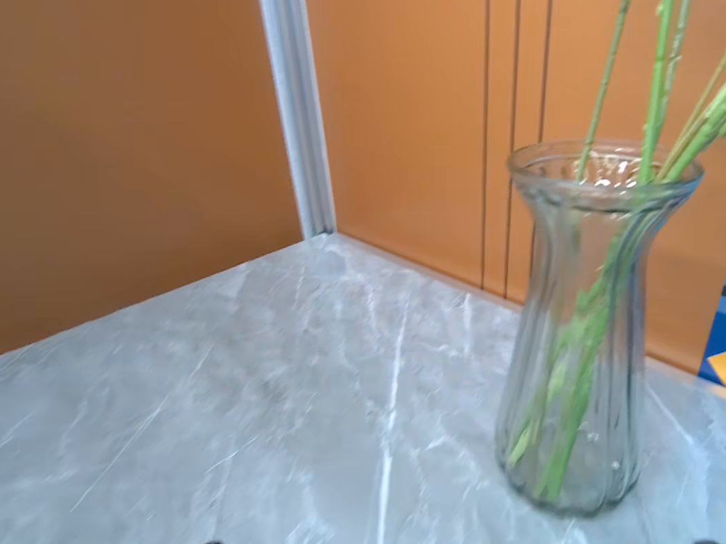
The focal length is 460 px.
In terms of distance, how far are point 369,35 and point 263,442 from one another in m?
0.48

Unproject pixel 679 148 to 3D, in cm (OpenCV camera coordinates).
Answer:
(16.0, -5.9, 20.8)

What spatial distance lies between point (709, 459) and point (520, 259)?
0.953ft

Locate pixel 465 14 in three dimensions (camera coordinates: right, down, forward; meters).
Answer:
(0.114, -0.257, 0.497)

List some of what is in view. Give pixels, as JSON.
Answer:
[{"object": "glass vase", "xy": [588, 345]}]

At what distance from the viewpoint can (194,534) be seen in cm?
32.8

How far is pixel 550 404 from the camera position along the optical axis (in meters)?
0.26

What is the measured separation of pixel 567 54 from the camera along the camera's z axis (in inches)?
16.53

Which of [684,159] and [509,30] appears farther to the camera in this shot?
[509,30]

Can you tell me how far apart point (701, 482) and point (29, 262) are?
71.6cm

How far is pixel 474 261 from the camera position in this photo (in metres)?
0.60

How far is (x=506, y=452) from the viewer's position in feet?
1.00

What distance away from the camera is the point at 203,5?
66.6cm

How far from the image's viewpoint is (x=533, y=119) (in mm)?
468

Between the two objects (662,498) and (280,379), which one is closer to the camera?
(662,498)

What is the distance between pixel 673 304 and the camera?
1.325 ft

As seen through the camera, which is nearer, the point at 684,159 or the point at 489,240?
the point at 684,159

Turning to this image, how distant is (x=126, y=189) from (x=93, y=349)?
20.6 centimetres
